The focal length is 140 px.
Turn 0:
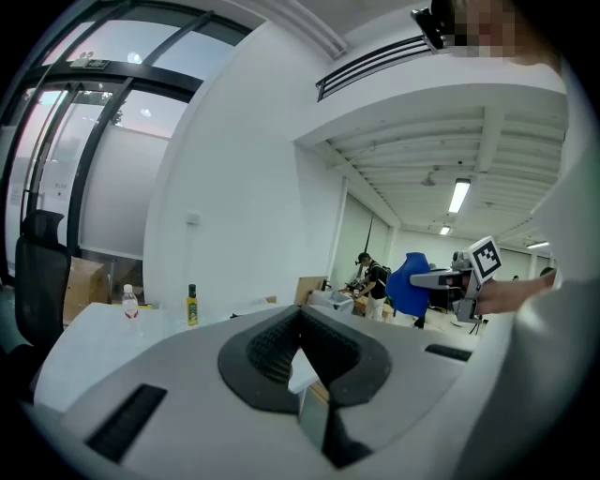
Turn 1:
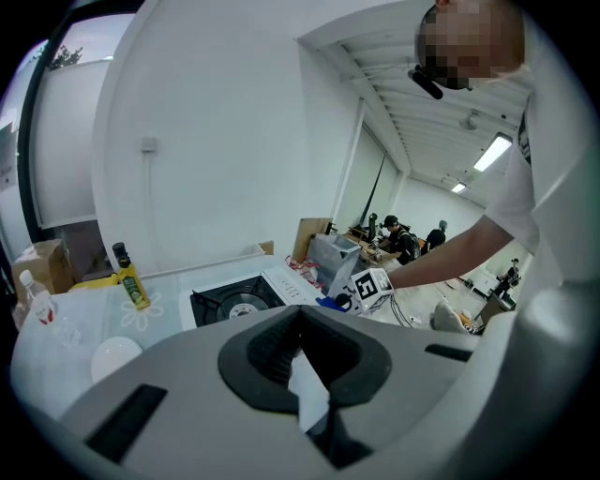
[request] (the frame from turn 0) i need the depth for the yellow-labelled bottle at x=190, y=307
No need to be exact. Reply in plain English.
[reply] Around 0.5 metres.
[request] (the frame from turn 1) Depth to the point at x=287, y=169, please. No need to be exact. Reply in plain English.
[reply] I'd say 1.2 metres.
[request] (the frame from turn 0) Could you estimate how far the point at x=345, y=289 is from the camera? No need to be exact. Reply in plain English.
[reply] Somewhere near 3.0 metres.
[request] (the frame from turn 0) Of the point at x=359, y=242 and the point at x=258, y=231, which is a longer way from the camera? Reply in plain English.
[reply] The point at x=359, y=242 is more distant.
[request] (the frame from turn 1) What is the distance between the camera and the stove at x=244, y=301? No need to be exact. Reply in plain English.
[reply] Looks like 0.3 metres.
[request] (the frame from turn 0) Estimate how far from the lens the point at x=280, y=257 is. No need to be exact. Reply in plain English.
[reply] The camera is 1.6 metres from the point at x=280, y=257.
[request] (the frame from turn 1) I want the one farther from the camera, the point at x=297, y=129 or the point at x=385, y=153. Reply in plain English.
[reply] The farther one is the point at x=385, y=153.
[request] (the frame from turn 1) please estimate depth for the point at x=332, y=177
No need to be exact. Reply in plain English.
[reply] The camera is 1.6 metres from the point at x=332, y=177.
